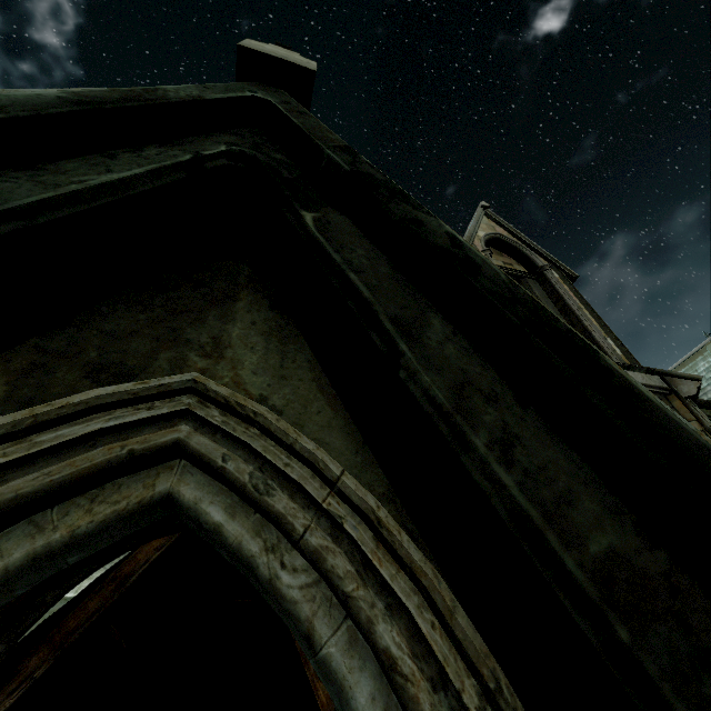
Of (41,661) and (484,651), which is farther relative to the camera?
(41,661)

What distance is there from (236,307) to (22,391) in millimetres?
688

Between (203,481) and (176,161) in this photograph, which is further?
(176,161)

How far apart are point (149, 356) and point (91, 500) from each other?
436 millimetres

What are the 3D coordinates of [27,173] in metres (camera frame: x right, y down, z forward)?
(-0.96, -0.53, 1.04)

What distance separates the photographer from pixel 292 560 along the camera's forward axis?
1017mm

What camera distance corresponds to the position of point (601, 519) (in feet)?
2.45

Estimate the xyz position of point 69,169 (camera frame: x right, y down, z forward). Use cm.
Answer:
(-89, -58, 111)

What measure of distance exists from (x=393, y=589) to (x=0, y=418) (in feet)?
3.52

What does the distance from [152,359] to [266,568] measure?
721 mm

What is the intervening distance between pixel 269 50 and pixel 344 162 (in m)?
1.24

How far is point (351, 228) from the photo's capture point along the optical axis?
4.56 ft

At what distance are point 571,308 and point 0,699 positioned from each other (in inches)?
508

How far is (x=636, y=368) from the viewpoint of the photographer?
28.2 feet

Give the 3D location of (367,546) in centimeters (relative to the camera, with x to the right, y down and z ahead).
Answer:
(3, 51, 96)

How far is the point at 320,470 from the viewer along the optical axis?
1.04m

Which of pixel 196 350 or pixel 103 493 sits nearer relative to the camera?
pixel 103 493

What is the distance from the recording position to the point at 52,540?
2.96 feet

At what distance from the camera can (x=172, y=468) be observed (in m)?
1.10

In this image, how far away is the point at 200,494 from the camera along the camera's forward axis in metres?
1.07

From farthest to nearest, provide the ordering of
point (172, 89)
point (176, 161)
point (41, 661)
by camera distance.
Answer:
1. point (41, 661)
2. point (172, 89)
3. point (176, 161)

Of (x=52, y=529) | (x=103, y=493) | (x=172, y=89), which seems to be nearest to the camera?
(x=52, y=529)

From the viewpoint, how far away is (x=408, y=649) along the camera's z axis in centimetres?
85
